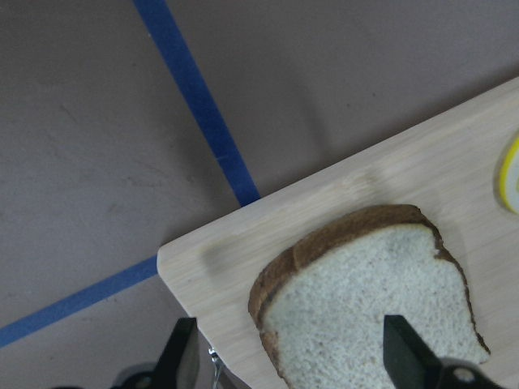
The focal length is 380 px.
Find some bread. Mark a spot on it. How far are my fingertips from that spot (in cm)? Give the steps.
Where the fingertips would meet: at (288, 330), depth: about 16.0 cm
Bread: at (379, 262), depth: about 16.6 cm
Forward = object depth - fingertip depth = 16.6 - 16.0 = 0.6 cm
Right of the fingertips: about 4.0 cm
Down from the fingertips: about -2.7 cm
Straight-line distance = sqrt(forward^2 + right^2 + down^2) = sqrt(0.6^2 + 4.0^2 + (-2.7)^2) = 4.9 cm
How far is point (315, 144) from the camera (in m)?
0.166
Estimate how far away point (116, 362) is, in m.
0.199
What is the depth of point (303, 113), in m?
0.159
